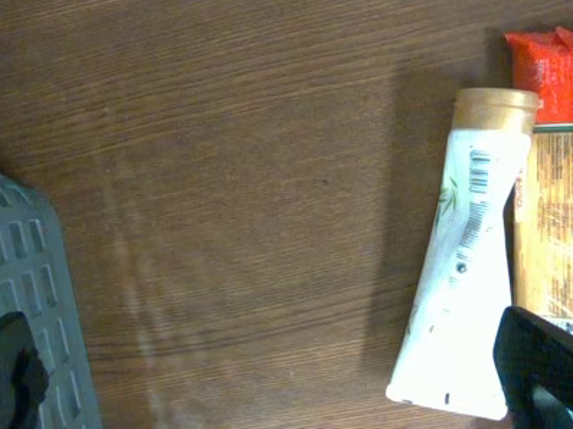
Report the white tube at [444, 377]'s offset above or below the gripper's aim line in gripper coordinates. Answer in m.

down 0.187 m

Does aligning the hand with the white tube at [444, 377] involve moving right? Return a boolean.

true

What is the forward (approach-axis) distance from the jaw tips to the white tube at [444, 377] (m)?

approx. 0.146 m

